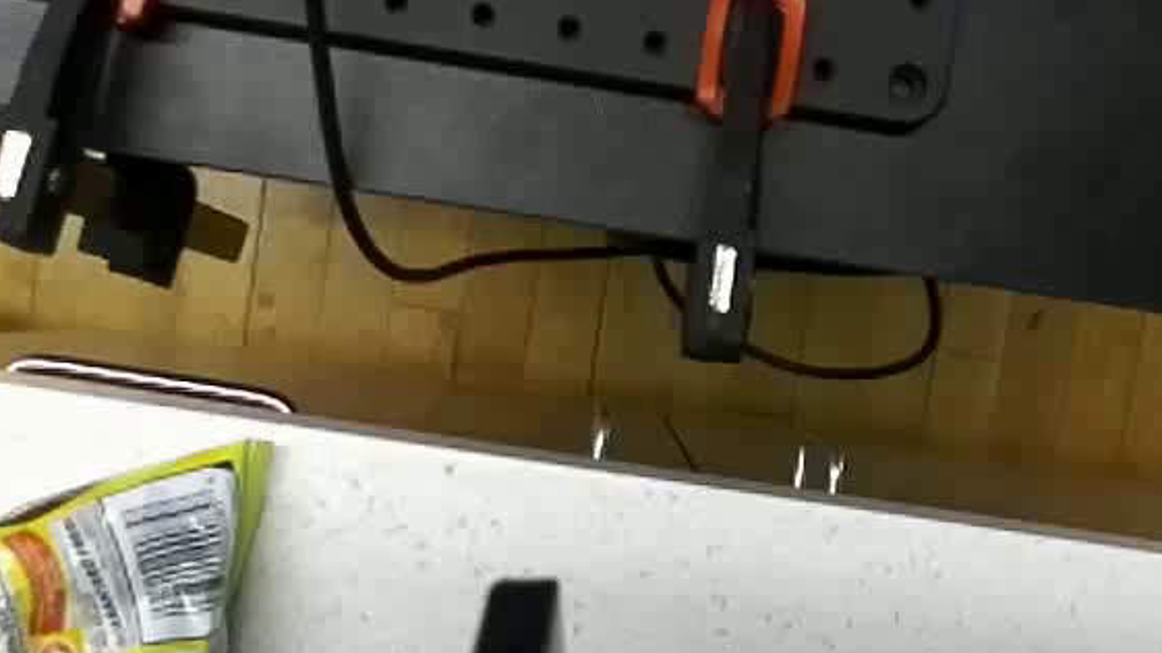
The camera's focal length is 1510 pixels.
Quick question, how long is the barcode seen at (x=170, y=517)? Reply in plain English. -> Physically, the barcode seen at (x=170, y=517) is about 4.2 centimeters in length.
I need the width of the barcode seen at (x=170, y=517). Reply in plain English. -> The width across the barcode seen at (x=170, y=517) works out to 2.6 centimeters.
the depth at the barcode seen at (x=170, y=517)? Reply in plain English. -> From the viewpoint of this photo, the barcode seen at (x=170, y=517) is 39.6 centimeters away.
